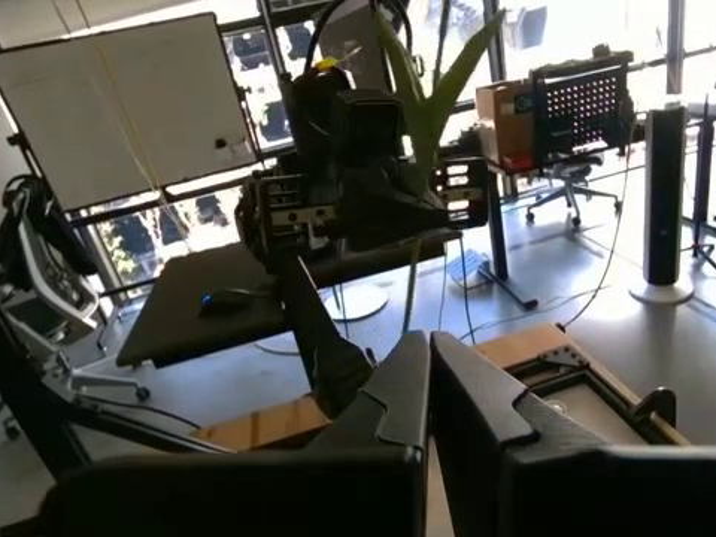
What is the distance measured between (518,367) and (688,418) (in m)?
1.307

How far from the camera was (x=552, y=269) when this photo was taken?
2.858 m

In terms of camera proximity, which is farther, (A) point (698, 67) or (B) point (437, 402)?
(A) point (698, 67)

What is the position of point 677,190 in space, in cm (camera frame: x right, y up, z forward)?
(149.4, 36.5, 213.9)

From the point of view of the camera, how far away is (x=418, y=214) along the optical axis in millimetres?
299

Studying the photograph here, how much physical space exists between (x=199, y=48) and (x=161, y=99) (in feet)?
1.216

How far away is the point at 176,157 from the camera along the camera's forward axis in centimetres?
299.6

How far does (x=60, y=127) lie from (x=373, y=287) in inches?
80.44

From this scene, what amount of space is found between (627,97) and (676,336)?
1114mm

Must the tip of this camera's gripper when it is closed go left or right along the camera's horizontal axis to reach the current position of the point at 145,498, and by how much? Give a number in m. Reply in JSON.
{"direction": "left", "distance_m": 0.033}

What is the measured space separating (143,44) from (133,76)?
19.4 centimetres

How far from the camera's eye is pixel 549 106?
6.921 ft

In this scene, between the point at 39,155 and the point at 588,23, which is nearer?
the point at 39,155

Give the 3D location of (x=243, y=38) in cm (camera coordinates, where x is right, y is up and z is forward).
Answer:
(-74.5, 151.8, 321.3)

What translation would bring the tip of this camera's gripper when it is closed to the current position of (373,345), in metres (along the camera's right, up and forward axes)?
(0.070, -0.384, 2.422)

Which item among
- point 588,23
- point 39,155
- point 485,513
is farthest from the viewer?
point 588,23

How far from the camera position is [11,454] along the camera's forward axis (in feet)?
7.865

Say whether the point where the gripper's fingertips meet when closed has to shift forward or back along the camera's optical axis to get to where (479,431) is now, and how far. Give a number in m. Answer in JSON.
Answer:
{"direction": "back", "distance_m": 0.043}

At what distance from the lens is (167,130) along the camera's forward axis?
293.7 cm

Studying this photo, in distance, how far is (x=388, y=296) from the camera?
2995 millimetres

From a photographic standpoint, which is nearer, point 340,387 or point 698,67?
point 340,387

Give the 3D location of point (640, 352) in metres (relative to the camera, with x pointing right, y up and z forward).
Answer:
(1.232, -0.367, 2.010)

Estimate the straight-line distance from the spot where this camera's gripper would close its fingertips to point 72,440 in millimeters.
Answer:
665

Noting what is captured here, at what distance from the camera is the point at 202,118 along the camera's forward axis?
2.970m

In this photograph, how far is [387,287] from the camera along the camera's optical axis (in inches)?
123.32

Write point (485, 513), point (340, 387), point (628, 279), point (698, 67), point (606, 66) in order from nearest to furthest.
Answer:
point (485, 513) → point (340, 387) → point (606, 66) → point (628, 279) → point (698, 67)

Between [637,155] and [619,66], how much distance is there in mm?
1442
